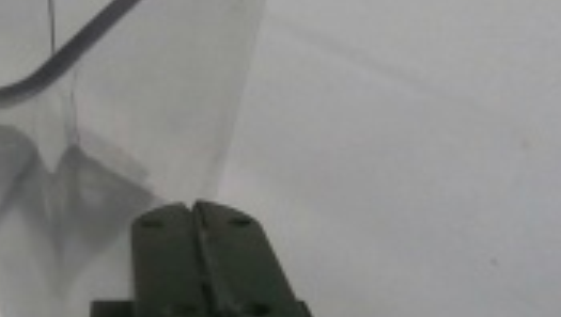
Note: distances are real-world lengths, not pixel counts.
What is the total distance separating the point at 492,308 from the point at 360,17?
93 mm

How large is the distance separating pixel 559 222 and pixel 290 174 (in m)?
0.062

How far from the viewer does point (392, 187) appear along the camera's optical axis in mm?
171

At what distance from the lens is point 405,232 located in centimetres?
16.4

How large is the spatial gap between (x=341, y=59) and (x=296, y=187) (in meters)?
0.048

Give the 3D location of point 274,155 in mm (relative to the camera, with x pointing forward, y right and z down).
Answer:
(170, -2, -1)

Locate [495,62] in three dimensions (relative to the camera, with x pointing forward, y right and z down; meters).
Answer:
(0.209, 0.056, -0.025)

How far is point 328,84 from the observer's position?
190 millimetres

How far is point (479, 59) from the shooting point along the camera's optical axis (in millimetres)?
208

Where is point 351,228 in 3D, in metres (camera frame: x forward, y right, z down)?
(0.161, 0.015, 0.016)

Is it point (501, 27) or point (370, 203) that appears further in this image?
point (501, 27)

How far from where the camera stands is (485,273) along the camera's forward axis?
161 mm

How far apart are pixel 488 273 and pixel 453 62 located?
0.221 feet

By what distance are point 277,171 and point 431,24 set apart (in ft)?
0.247

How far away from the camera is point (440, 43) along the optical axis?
210 mm

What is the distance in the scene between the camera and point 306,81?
0.190 meters

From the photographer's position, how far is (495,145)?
187 mm

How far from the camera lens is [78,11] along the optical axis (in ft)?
0.648

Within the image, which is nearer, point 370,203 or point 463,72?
point 370,203
